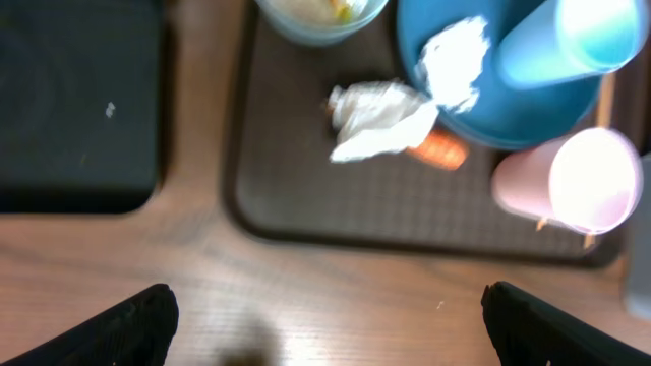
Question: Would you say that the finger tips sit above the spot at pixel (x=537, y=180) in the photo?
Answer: no

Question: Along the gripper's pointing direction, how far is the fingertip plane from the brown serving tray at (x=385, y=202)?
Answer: approximately 0.193m

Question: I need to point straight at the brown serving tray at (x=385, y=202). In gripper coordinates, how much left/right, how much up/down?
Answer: 0.052m to the right, 0.077m down

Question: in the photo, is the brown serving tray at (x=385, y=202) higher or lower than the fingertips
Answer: higher

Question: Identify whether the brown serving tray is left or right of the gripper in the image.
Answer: right

